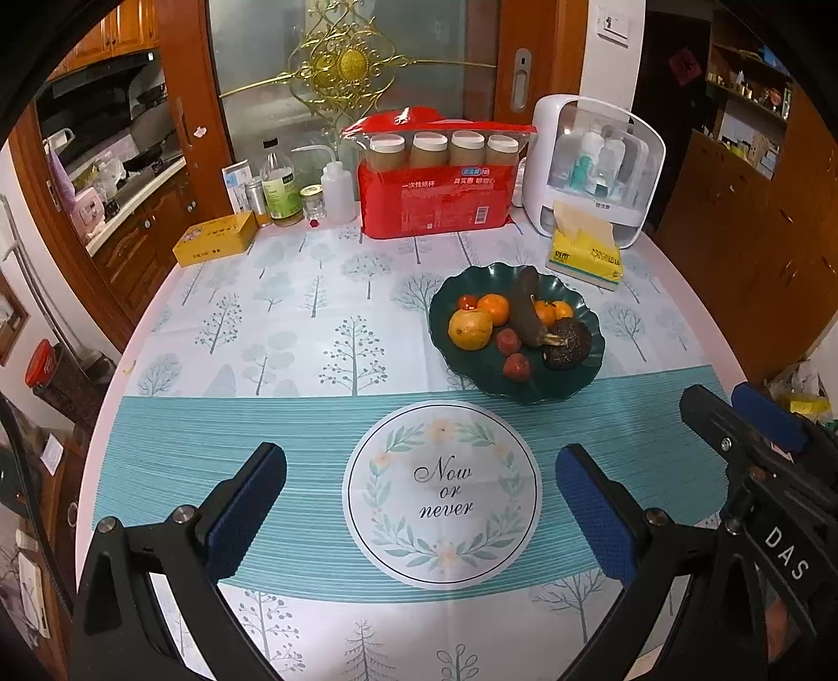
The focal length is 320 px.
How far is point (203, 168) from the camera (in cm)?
54.5
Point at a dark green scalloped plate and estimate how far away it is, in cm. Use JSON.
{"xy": [550, 388], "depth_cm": 35.8}
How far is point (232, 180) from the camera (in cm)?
56.0
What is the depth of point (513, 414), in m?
0.353
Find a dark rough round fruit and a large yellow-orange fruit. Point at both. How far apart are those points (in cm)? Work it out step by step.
Dark rough round fruit: pixel (569, 344), depth ≈ 34.8 cm
Large yellow-orange fruit: pixel (470, 329), depth ≈ 36.9 cm
Offset across the image ≈ 11.7 cm
Depth offset = 36.9 − 34.8 = 2.1 cm
Total distance = √(offset across the image² + depth offset²) = √(11.7² + 2.1²) = 11.9 cm
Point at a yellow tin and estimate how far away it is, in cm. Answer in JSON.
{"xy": [215, 239], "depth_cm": 52.8}
